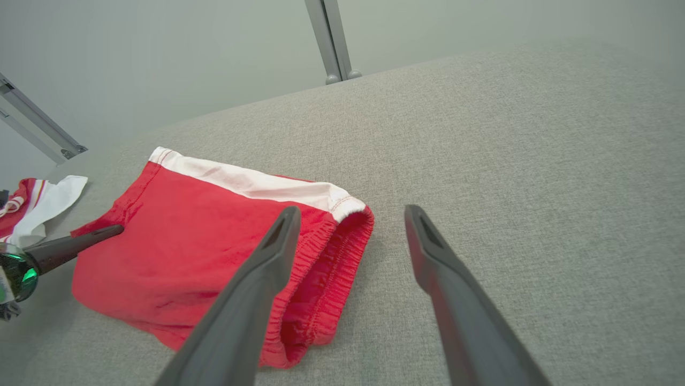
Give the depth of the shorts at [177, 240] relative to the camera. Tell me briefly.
Roughly 9.9 in from the viewpoint.
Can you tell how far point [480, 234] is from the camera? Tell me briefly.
Looks like 7.7 in.
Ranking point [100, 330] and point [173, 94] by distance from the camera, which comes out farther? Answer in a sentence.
Point [173, 94], it's more distant.
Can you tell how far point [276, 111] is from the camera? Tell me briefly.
Somewhere near 15.9 in.
